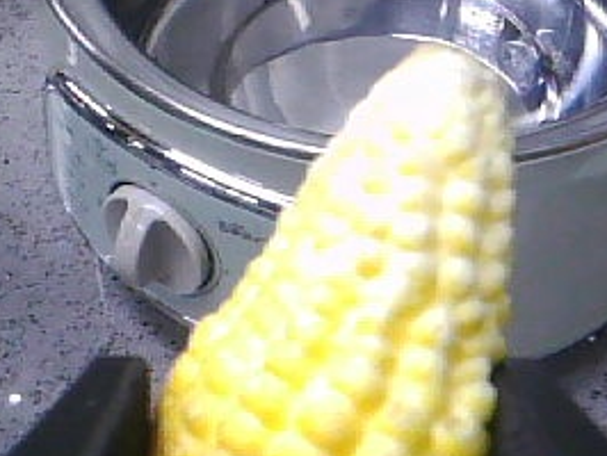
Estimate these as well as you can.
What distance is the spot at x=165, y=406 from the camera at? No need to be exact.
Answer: That's 0.12 metres.
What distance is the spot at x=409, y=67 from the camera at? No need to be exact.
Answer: That's 0.12 metres.
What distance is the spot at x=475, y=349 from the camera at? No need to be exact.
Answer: That's 0.11 metres.
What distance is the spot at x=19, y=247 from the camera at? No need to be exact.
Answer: That's 0.45 metres.
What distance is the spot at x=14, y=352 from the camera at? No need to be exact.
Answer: That's 0.42 metres.
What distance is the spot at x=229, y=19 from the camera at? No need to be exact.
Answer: That's 0.47 metres.
